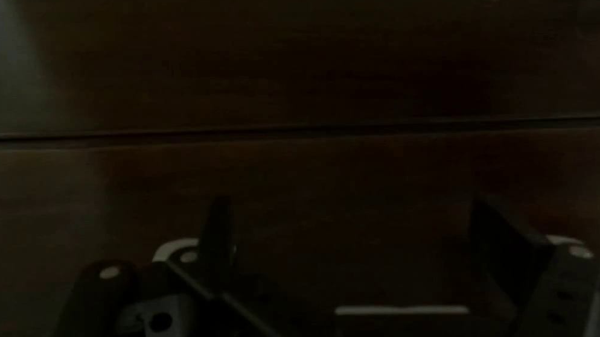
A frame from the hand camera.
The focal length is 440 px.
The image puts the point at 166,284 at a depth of 4.4 inches.
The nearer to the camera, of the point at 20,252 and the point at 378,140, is the point at 20,252.
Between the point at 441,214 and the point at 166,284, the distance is 5.0 inches.
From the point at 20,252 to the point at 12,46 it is 5.7 inches.
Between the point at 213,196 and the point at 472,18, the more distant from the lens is the point at 472,18.
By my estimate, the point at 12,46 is 9.8 inches from the camera.
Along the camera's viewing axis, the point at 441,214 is 7.7 inches out.
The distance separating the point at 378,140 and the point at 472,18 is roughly 5.1 inches.
